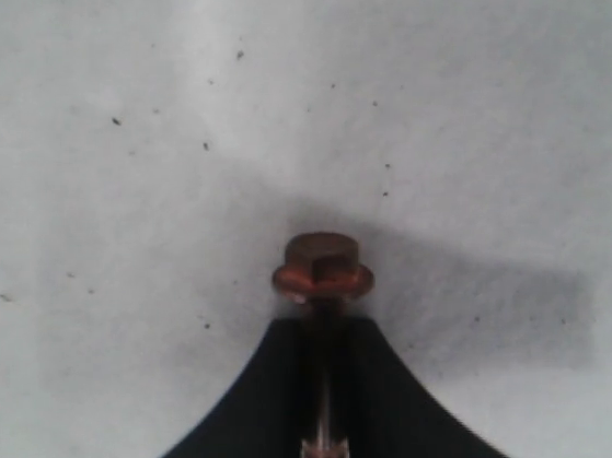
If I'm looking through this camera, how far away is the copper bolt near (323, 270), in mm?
about 106 mm
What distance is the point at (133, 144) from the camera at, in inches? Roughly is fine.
about 5 in
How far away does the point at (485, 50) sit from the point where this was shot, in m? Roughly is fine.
about 0.11 m
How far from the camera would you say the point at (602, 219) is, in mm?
about 119 mm
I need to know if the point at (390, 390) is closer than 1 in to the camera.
no
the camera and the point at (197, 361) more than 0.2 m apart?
no
